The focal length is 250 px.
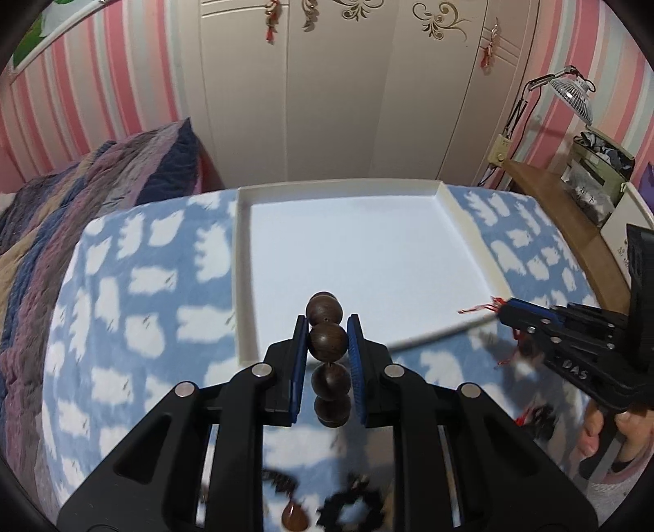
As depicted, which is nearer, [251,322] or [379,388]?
[379,388]

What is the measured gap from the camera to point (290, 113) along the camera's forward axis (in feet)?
2.908

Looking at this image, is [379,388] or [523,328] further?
[523,328]

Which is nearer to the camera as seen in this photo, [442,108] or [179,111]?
[442,108]

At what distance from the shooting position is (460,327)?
0.245m

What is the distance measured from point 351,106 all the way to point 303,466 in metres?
1.111

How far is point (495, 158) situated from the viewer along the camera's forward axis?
37.20 inches

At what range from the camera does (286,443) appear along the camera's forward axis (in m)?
0.186

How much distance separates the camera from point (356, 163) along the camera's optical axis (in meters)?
1.146

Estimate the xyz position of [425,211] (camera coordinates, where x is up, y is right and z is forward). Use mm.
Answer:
(81, 160, 385)

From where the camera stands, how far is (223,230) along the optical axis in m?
0.323

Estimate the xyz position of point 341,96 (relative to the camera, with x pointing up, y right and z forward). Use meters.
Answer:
(0.663, 0.057, 0.863)

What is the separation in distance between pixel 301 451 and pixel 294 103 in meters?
1.052

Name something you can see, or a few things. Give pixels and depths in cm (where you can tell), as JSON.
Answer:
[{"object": "striped quilt", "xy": [61, 205]}, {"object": "wooden side table", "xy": [544, 197]}, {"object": "white tray", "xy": [462, 217], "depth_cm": 34.9}, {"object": "dark wooden bead bracelet", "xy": [326, 344]}]

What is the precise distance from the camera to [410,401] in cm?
6.0

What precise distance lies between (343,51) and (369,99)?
0.246 metres

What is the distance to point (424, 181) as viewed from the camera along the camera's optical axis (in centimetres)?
38.1

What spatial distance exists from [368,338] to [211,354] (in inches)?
6.55
